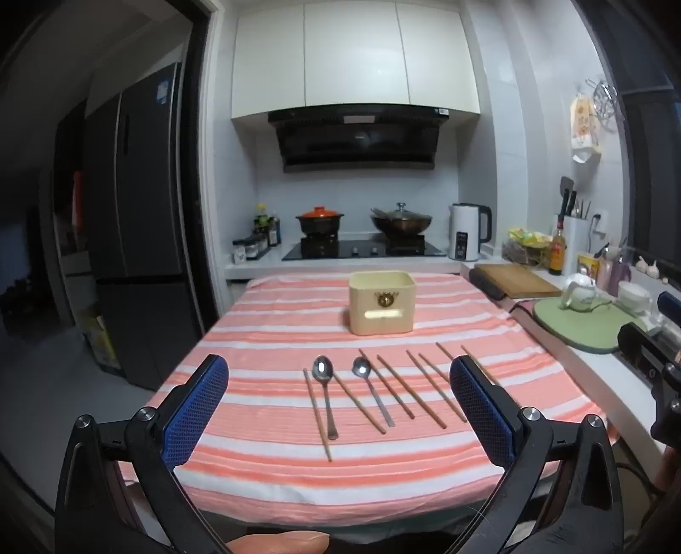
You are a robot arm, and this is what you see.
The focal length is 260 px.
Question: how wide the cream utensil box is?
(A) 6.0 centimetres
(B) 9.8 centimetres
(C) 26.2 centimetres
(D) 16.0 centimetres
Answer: D

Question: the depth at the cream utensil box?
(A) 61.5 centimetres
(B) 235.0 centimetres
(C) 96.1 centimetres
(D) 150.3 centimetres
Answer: A

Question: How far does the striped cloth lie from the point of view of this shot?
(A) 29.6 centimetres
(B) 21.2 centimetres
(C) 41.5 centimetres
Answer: A

